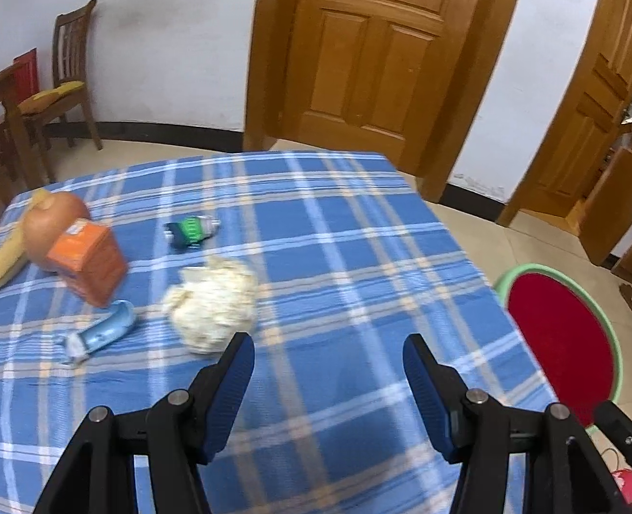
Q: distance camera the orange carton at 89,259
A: 16.4 centimeters
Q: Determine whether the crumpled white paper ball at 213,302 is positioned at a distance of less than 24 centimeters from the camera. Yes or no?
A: yes
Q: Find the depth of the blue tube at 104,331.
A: 17.2 centimeters
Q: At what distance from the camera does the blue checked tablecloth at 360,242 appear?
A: 27.8 centimeters
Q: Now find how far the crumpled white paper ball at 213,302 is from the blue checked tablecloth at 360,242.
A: 16.0 centimeters
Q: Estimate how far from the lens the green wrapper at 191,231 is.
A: 23.4 centimeters
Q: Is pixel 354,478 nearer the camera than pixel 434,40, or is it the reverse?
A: pixel 354,478
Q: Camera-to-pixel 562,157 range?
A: 123.8 centimeters
